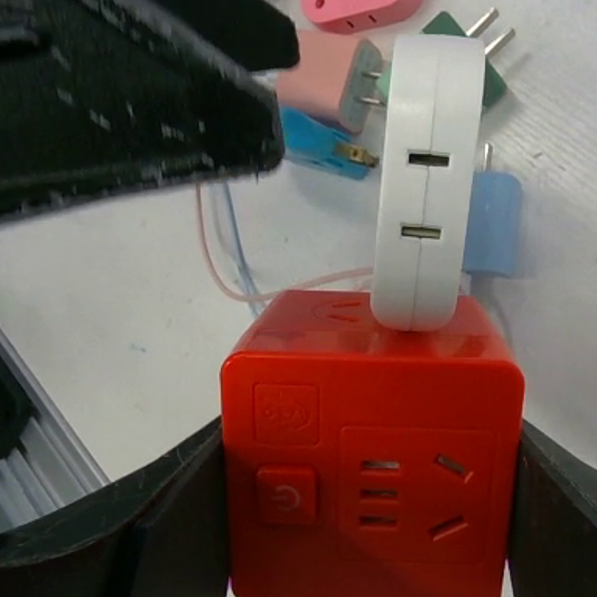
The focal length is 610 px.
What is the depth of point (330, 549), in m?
0.125
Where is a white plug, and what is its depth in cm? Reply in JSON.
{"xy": [437, 76], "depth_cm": 10.2}
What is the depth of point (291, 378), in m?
0.114
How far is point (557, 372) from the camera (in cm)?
26.5
